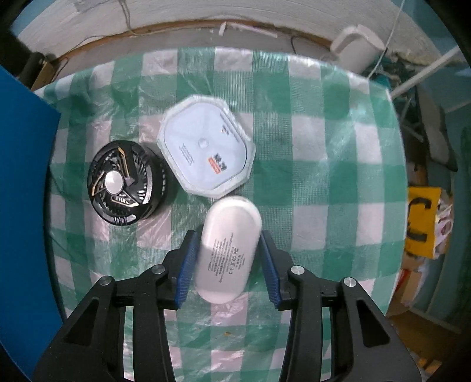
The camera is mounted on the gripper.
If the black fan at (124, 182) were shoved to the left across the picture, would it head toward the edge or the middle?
the edge
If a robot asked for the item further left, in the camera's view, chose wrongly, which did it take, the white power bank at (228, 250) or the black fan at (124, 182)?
the white power bank
